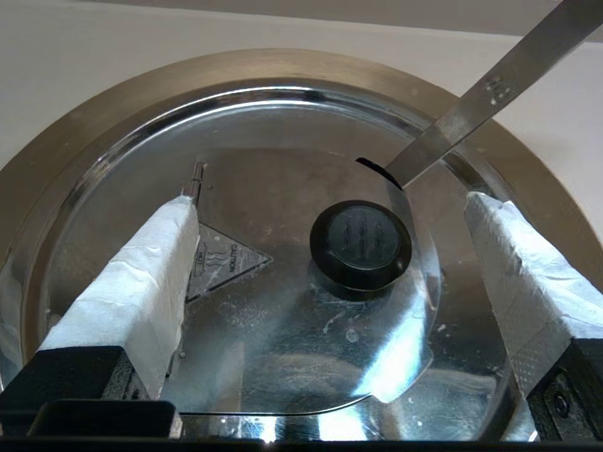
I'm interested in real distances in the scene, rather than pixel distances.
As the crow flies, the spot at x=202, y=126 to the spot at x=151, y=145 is three centimetres.
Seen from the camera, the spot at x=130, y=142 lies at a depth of twenty-one centimetres.
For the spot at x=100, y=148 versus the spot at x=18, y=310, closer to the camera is the spot at x=18, y=310.
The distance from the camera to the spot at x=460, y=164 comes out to twenty-one centimetres.
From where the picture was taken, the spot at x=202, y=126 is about twenty-two centimetres away.
